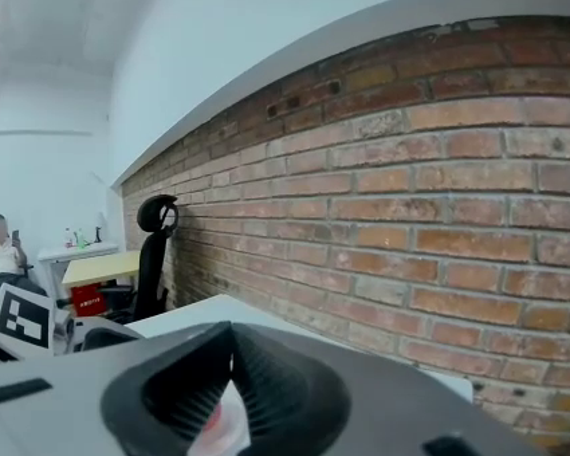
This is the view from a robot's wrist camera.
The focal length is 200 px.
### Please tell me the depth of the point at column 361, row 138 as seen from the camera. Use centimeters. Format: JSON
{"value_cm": 41.3}

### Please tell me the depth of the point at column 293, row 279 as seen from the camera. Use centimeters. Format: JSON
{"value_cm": 55.3}

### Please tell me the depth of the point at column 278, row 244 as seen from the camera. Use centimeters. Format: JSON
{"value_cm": 57.4}

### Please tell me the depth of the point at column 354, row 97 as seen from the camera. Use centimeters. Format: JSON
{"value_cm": 40.4}

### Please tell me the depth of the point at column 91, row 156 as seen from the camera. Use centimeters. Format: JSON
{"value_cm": 155.2}

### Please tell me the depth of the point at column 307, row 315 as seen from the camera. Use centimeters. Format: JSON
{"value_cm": 53.3}

